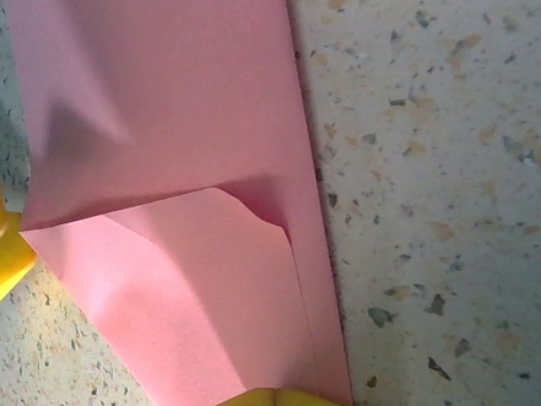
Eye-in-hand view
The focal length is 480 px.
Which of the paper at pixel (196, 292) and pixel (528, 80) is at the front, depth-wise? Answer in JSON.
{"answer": "pixel (528, 80)"}
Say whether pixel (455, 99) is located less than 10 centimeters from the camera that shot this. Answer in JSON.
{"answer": true}
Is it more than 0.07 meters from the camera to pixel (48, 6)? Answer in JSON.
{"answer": true}
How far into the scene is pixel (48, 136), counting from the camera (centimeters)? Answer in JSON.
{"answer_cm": 13.5}
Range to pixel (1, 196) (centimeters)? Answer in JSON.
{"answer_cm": 10.4}
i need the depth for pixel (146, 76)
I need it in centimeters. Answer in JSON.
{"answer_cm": 10.7}
